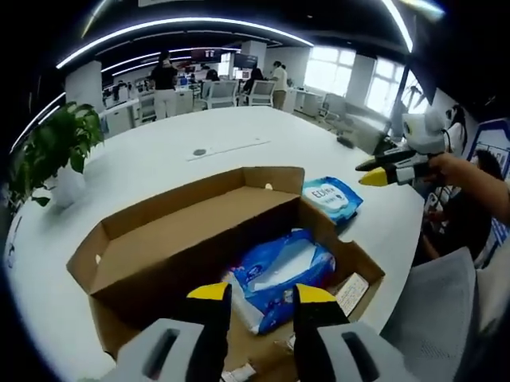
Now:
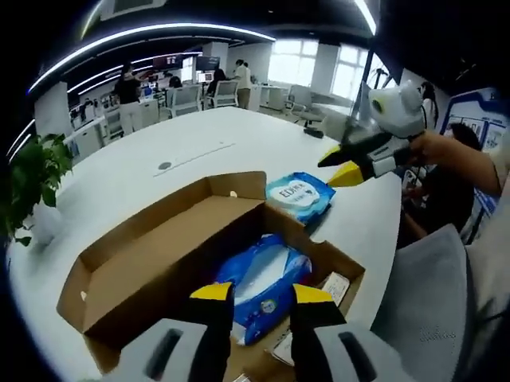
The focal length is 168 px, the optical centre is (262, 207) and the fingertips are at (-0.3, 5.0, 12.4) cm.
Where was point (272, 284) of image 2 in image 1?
[298, 274]
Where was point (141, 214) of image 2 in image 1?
[171, 192]
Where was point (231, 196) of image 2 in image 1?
[266, 188]
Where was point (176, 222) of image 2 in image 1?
[206, 205]
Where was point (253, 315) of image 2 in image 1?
[274, 303]
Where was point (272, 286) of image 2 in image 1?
[298, 276]
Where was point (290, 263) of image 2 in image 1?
[317, 257]
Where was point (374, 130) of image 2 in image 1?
[403, 147]
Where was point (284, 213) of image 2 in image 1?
[317, 210]
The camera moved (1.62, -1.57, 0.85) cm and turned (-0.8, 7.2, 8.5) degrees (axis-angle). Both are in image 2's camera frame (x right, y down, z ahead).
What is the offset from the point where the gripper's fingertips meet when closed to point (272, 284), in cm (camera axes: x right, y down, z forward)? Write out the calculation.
Match in image 1: (298, 274)
Lens distortion: too large to triangulate
Estimated depth ≈ 16.7 cm
Right of the camera ≈ 1.0 cm
Down from the camera ≈ 8.2 cm
From the fingertips = (right, down, depth) - fingertips = (1.0, 8.2, 16.7) - (-0.3, 5.0, 12.4) = (1.3, 3.2, 4.3) cm
Between the fingers? no
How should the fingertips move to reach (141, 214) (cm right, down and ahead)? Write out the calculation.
Match in image 1: (171, 192)
Lens distortion: too large to triangulate
Estimated depth ≈ 23.0 cm
Right of the camera ≈ -20.4 cm
Down from the camera ≈ 1.2 cm
From the fingertips = (right, down, depth) - fingertips = (-20.4, 1.2, 23.0) - (-0.3, 5.0, 12.4) = (-20.1, -3.8, 10.6) cm
Between the fingers? no
